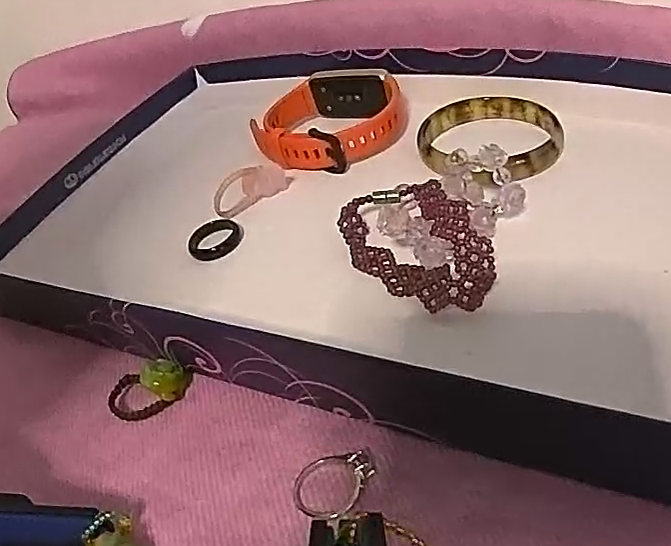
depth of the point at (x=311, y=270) 8.6 in
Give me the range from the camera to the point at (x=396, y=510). 5.5 in
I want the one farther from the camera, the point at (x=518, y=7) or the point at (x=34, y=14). the point at (x=34, y=14)
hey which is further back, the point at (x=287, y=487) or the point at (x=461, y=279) the point at (x=461, y=279)
